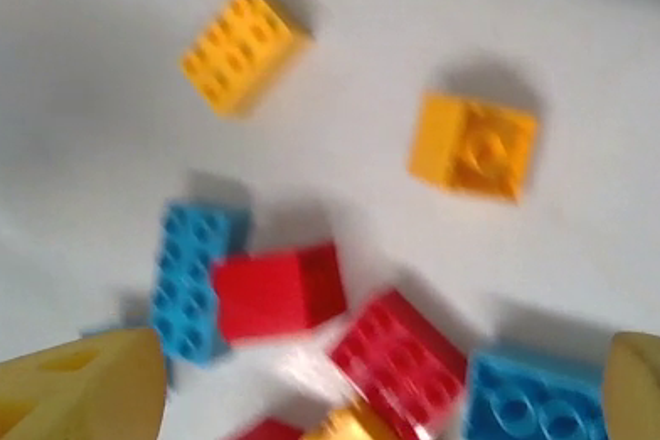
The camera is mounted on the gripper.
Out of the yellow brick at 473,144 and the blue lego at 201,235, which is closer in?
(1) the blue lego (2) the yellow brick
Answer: 2
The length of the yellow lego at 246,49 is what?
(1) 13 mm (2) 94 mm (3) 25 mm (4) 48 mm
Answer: 4
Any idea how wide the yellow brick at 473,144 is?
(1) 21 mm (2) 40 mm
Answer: 2
